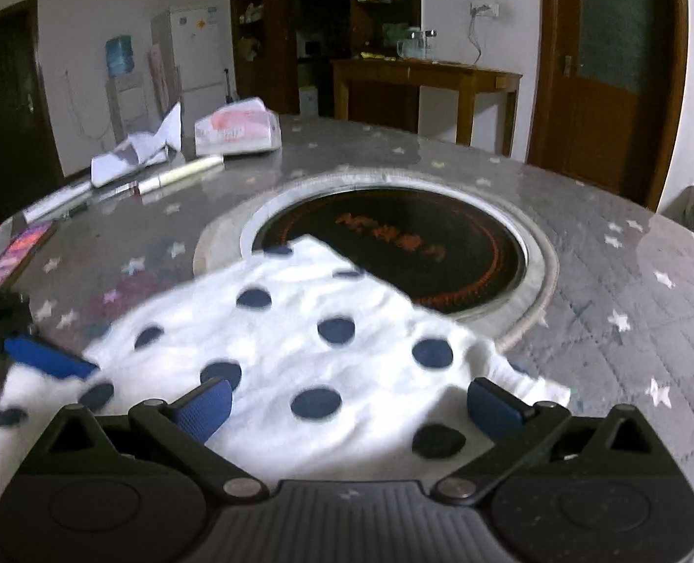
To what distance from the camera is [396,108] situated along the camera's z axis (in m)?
2.39

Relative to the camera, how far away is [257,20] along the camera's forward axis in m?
2.89

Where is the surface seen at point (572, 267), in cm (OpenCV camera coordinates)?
(19.4, -1.3, 27.1)

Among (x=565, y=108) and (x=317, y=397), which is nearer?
(x=317, y=397)

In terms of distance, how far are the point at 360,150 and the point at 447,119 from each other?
6.438 feet

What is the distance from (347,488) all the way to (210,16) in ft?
11.90

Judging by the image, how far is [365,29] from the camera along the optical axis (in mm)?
2282

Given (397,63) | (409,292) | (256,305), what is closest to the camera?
(256,305)

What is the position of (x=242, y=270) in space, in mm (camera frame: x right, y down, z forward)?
(-64, -7, 216)

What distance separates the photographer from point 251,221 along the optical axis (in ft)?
1.13

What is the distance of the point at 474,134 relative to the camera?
2.10 meters

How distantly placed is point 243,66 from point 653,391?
4054mm

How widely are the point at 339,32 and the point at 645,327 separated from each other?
3.64 m

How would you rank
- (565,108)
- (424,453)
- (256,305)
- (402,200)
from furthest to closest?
(565,108) > (402,200) > (256,305) > (424,453)

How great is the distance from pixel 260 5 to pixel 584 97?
3037mm

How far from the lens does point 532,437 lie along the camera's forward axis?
0.225ft

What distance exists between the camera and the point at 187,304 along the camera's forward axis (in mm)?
187

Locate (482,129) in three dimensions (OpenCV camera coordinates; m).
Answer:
(0.848, -0.962, 2.044)

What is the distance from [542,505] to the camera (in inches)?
1.76

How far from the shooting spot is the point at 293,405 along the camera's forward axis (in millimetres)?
141

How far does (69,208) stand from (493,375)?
550 millimetres

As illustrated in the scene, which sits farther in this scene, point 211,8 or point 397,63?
point 211,8
